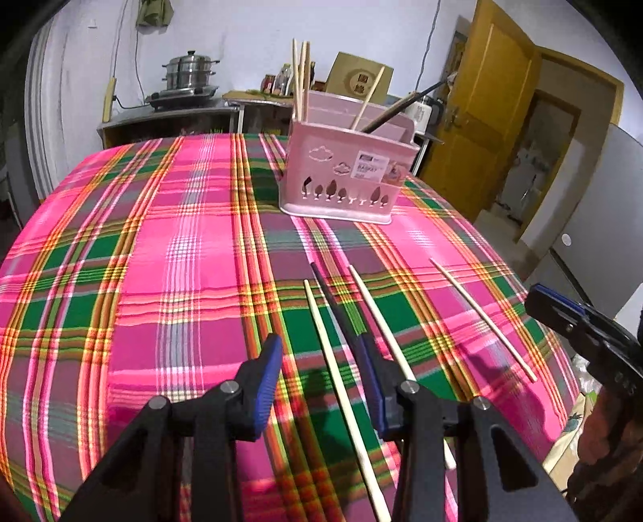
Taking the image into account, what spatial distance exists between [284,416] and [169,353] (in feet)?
0.283

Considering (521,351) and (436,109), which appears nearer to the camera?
(521,351)

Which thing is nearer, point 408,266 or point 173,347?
point 173,347

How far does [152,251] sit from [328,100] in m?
0.272

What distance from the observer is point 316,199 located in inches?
10.82

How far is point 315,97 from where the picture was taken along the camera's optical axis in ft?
0.836

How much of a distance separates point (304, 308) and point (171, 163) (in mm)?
350

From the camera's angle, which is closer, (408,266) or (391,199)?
(408,266)

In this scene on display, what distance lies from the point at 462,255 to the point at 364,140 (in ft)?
0.666

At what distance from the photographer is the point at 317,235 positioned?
25.6cm

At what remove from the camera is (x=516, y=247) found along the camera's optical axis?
7.168ft

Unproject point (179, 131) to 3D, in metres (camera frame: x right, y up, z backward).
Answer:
(-0.697, 0.726, -0.937)

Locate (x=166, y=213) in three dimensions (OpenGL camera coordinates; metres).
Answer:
(-0.171, 0.070, -0.237)

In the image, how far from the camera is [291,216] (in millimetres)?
278

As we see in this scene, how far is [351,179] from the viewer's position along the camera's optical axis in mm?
260

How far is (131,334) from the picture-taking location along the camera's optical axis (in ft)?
0.452

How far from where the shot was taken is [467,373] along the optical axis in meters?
0.173
